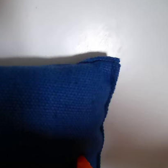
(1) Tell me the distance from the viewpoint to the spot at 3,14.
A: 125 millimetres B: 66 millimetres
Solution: B
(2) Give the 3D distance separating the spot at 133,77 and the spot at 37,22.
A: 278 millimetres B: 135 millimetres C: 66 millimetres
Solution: C
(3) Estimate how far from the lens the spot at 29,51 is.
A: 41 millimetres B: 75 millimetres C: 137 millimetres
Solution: B
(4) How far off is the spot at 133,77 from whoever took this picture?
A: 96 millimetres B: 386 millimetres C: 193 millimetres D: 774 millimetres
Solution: A
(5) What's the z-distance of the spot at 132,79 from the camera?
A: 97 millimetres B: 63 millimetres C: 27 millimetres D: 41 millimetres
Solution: A
